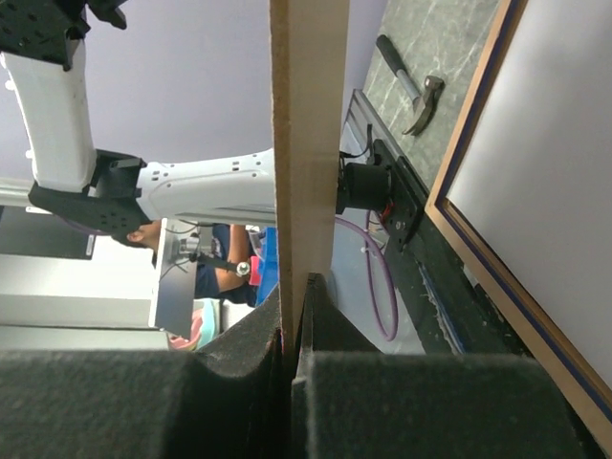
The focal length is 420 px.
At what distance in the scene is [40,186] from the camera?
1.607ft

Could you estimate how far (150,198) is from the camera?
0.527 m

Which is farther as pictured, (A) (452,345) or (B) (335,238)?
(B) (335,238)

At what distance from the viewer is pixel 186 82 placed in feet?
2.453

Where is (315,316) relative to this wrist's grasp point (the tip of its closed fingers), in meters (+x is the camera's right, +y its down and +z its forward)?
(0.003, 0.002, -0.051)

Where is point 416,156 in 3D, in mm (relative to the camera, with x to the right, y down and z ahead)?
(141, -93, 523)

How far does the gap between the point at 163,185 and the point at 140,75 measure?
0.319 m

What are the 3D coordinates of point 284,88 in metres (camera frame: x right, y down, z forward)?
(-0.004, -0.025, 0.075)

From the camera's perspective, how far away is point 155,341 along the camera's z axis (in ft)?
11.124

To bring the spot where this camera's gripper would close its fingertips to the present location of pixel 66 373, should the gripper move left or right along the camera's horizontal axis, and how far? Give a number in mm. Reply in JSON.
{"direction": "left", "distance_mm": 18}

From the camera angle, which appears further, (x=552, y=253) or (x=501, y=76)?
(x=501, y=76)

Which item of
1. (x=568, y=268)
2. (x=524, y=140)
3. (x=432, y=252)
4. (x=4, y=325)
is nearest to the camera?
(x=568, y=268)

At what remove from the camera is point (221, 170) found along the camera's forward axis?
0.525 m

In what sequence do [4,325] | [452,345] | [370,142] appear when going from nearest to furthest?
1. [452,345]
2. [370,142]
3. [4,325]

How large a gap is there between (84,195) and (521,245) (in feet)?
1.557

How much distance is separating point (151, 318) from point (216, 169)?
0.578 meters

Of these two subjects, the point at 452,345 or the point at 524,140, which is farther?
the point at 452,345

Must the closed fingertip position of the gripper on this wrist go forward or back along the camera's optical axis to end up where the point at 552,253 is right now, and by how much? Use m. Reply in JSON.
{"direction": "forward", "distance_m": 0.143}

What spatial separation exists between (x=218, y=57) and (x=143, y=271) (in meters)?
3.057

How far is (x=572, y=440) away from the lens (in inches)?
1.17

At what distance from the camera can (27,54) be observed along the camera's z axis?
0.359 metres

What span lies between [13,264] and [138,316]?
42.21 inches

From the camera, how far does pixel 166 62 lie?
72.4cm

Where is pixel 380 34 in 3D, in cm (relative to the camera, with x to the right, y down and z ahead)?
(12.5, -32.8, 69.0)

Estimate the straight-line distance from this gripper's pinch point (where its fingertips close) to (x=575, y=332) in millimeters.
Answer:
221

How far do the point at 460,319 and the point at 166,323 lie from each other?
79.1cm

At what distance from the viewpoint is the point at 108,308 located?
3306mm
